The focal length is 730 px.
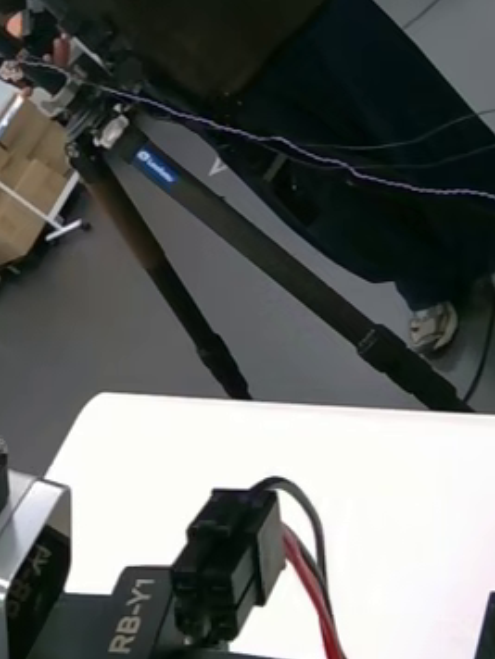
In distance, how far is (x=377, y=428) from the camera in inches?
26.73

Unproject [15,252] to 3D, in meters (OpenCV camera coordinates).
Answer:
(-1.666, -0.554, 5.083)

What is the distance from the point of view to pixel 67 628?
24.2cm

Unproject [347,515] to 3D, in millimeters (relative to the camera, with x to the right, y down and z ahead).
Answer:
(83, 156, 646)

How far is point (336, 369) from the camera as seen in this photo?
207.9 cm

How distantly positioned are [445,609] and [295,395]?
5.290ft

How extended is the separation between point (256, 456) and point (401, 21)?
2477 millimetres

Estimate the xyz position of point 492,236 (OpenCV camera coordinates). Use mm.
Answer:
(519, -204, 1612)

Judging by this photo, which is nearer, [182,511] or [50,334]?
[182,511]

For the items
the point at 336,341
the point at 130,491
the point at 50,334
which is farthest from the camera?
the point at 50,334

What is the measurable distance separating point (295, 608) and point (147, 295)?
2.914 m

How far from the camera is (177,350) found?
291.5 centimetres

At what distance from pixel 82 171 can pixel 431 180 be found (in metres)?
0.753

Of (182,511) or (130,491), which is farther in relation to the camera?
(130,491)

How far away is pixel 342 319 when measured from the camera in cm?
97.9

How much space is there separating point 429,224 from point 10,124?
413.1 cm

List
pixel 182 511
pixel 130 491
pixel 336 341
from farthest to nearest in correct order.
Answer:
pixel 336 341 → pixel 130 491 → pixel 182 511

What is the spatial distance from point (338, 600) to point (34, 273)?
4938 mm

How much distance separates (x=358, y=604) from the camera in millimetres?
586

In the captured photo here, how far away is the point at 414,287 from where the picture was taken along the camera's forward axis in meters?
1.784

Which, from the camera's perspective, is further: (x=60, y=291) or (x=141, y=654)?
(x=60, y=291)

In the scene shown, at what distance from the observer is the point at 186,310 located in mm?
1233

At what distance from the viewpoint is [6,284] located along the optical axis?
5.491m
